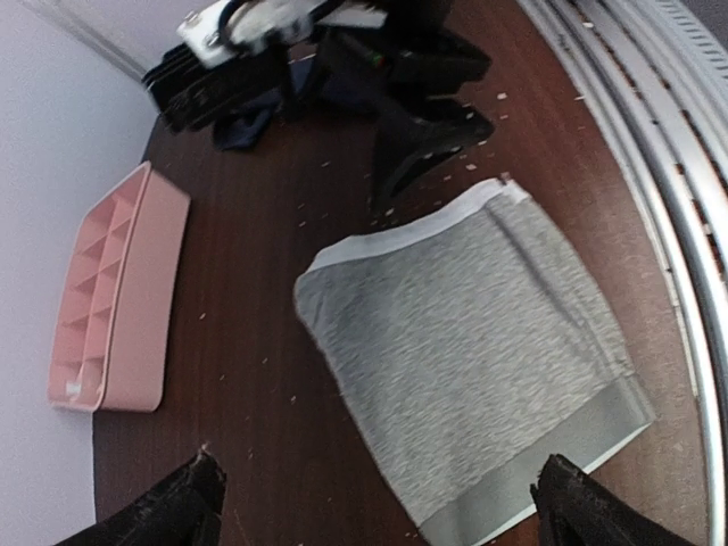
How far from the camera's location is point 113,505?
38.1cm

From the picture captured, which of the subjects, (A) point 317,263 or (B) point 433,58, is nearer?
(B) point 433,58

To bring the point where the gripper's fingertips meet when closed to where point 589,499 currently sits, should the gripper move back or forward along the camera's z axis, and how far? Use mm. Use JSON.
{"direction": "back", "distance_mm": 28}

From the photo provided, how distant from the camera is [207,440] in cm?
32.9

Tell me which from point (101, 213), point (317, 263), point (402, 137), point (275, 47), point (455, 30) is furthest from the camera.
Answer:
point (101, 213)

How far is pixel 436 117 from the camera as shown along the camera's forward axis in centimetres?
14.6

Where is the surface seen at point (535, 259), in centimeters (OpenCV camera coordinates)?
(10.8, -1.7, 24.1)

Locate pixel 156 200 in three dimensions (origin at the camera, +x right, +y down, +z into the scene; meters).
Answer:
(-0.267, -0.103, 0.411)

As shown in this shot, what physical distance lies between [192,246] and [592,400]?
443 mm

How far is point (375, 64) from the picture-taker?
0.452ft

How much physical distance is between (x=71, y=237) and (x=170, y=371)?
34.2 cm

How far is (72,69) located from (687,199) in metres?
0.93

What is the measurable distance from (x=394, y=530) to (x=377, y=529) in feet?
0.04

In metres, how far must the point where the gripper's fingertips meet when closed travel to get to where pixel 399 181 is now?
0.14

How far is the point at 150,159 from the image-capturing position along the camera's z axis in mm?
619

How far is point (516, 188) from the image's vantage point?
0.861ft

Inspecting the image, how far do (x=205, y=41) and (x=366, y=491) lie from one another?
0.901ft

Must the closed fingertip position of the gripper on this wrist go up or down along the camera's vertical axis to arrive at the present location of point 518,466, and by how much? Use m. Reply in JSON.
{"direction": "down", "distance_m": 0.058}

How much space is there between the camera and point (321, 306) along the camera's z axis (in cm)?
30.2

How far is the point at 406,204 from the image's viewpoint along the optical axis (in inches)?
12.00

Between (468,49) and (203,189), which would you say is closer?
(468,49)

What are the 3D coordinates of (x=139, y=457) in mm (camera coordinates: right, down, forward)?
(-287, 211, 375)

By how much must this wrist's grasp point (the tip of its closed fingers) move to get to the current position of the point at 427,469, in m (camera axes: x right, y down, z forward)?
(0.034, 0.068, 0.137)

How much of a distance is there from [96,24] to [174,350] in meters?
0.71

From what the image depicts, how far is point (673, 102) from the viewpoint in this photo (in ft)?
0.71

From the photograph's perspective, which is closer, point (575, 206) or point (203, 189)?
point (575, 206)

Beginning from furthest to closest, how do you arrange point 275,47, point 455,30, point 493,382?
1. point 455,30
2. point 493,382
3. point 275,47
